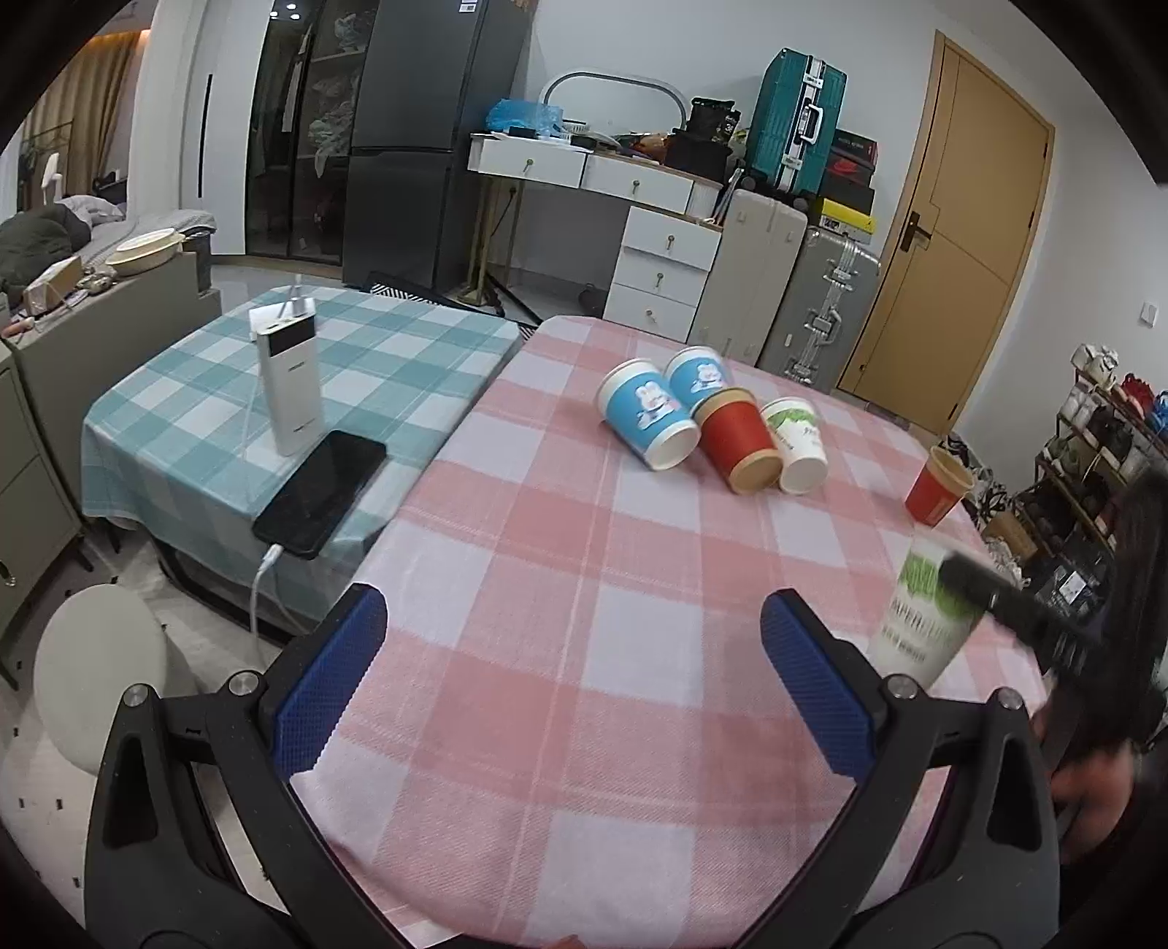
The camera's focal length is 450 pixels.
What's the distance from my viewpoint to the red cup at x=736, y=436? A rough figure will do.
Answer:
It's roughly 0.40m from the lens.
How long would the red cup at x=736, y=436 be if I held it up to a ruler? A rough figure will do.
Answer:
around 0.10m
